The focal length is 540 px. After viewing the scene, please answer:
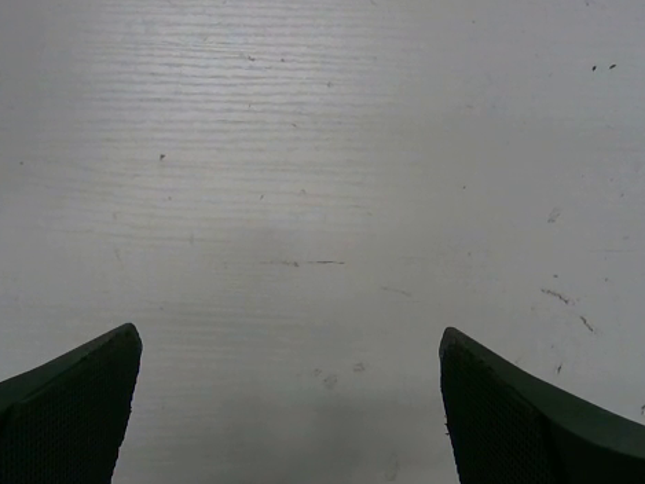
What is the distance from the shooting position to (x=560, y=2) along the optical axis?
0.265m

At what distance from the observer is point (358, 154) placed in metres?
0.253

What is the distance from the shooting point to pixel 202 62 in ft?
0.803

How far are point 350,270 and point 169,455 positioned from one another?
0.395ft

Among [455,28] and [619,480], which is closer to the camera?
[619,480]

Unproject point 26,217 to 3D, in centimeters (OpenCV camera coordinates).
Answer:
(-13.1, -1.1, 23.5)

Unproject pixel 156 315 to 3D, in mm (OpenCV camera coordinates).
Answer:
(-76, 34, 241)

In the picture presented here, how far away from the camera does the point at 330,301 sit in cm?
25.1

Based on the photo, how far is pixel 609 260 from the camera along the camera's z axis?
267mm

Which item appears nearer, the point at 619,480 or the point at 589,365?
the point at 619,480

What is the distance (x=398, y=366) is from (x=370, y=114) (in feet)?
0.389

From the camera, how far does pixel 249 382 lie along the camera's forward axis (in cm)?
24.6

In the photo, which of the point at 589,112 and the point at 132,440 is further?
the point at 589,112

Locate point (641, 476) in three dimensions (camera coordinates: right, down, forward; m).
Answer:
(0.035, 0.025, 0.057)

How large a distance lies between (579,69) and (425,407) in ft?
0.587

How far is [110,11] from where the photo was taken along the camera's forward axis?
240 millimetres

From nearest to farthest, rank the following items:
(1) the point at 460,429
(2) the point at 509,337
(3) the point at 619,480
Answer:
(3) the point at 619,480 → (1) the point at 460,429 → (2) the point at 509,337

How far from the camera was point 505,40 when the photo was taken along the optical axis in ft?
0.858

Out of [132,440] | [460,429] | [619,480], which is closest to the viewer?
[619,480]

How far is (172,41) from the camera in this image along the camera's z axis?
0.243 m

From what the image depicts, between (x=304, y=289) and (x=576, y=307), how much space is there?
13.5 cm

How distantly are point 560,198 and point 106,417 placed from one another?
227mm

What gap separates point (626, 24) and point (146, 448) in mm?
305
